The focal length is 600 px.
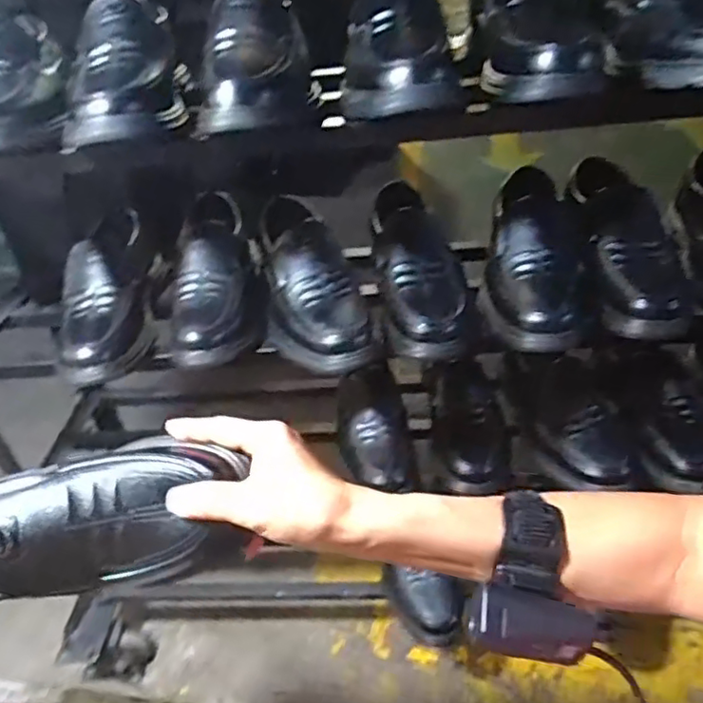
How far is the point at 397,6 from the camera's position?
501 mm

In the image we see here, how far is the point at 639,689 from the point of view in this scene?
0.864 meters

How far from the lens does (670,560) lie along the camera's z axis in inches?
14.18

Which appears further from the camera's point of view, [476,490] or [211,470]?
[476,490]

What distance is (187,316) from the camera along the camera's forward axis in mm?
599

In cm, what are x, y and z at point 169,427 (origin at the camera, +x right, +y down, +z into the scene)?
(-12.2, 5.0, 40.3)

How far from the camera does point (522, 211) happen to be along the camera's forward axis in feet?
2.201

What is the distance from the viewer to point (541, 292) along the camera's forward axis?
57.1cm

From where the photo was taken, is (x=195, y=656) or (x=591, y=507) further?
(x=195, y=656)

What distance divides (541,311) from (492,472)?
0.236 metres

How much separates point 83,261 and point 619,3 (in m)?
0.567

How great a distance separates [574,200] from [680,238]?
163 millimetres

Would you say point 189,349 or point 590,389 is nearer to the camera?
point 189,349

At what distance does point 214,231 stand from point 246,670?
0.701 meters

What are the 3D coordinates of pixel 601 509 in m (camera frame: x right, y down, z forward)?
(0.154, 0.097, 0.371)

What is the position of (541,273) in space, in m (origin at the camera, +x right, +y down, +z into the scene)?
(0.186, -0.077, 0.592)

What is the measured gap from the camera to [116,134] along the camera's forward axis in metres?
0.444

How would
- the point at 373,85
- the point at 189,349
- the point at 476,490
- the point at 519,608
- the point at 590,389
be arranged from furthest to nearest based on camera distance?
the point at 590,389 → the point at 476,490 → the point at 189,349 → the point at 373,85 → the point at 519,608

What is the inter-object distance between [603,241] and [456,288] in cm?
17.2

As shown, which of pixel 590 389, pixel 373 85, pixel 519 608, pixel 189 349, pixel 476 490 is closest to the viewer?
pixel 519 608

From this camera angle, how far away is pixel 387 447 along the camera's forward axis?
731 millimetres

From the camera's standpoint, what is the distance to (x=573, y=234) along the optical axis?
2.200 feet

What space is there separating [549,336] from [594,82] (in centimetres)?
21.7
